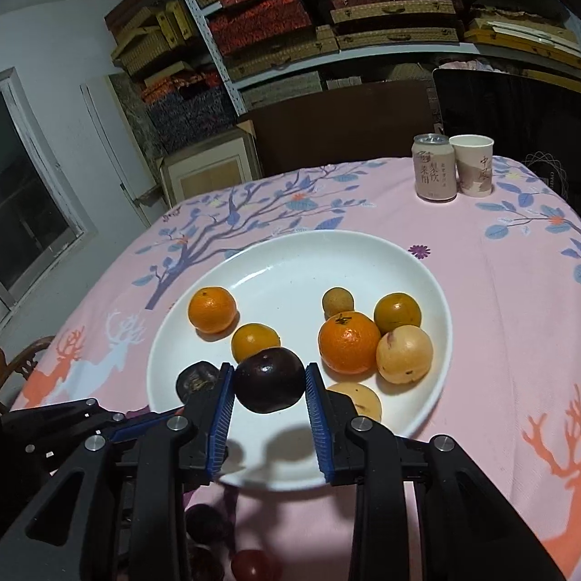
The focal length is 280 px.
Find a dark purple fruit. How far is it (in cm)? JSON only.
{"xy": [269, 381], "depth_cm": 11.0}
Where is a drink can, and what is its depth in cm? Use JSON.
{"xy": [433, 154], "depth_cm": 28.8}
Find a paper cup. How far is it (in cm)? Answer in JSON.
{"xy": [473, 150], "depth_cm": 26.1}
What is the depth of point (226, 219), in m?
0.51
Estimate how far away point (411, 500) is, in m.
0.12
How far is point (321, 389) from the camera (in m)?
0.10
